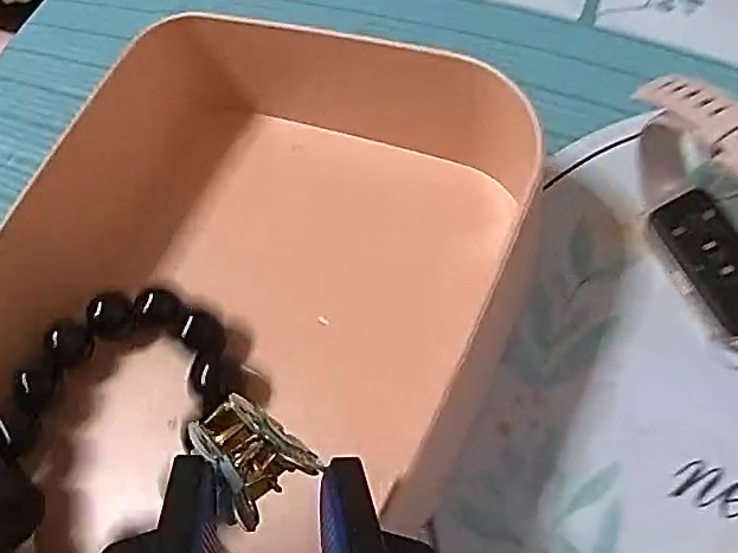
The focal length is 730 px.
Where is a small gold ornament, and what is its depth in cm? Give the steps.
Location: (250, 452)
Edge pixels: (207, 414), (275, 491)
Apparent size = √((275 - 207)² + (491 - 414)²) = 103 px
Physical size ≈ 1.9 cm
Depth = focal length · physical size / apparent size = 730 · 1.9 / 103 = 13.5 cm
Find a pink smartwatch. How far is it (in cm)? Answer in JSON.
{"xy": [730, 227], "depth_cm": 16.4}
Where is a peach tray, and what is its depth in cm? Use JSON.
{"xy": [481, 109], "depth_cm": 17.6}
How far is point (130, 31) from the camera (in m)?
0.28
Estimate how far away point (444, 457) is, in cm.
15.3
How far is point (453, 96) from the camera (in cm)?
17.7
